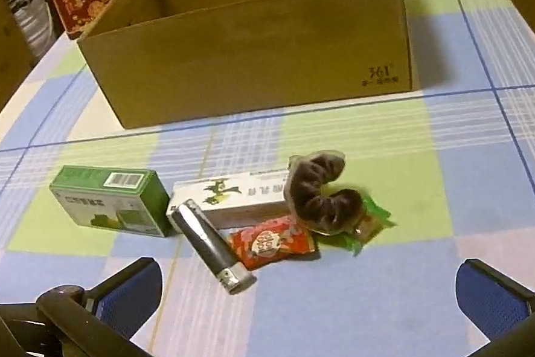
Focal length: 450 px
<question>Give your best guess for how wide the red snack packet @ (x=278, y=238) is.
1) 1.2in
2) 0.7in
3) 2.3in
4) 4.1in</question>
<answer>1</answer>
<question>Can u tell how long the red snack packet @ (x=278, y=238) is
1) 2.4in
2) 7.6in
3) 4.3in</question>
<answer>1</answer>
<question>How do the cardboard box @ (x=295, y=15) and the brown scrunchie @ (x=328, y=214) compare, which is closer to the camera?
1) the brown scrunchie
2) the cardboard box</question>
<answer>1</answer>
